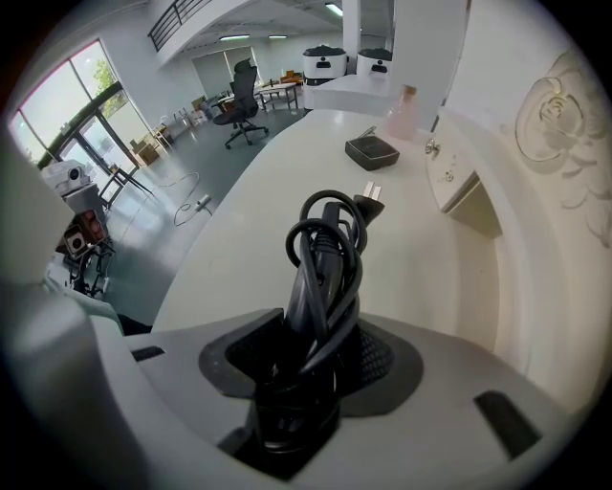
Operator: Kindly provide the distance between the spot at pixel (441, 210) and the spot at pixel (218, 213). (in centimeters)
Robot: 30.4 cm
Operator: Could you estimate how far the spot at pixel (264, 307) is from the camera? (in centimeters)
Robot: 12.4 cm
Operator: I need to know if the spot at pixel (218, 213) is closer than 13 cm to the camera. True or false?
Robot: False
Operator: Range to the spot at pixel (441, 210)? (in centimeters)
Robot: 15.0 cm
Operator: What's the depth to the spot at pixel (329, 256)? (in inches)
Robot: 3.8 in
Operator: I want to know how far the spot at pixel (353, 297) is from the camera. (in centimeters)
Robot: 9.1 cm
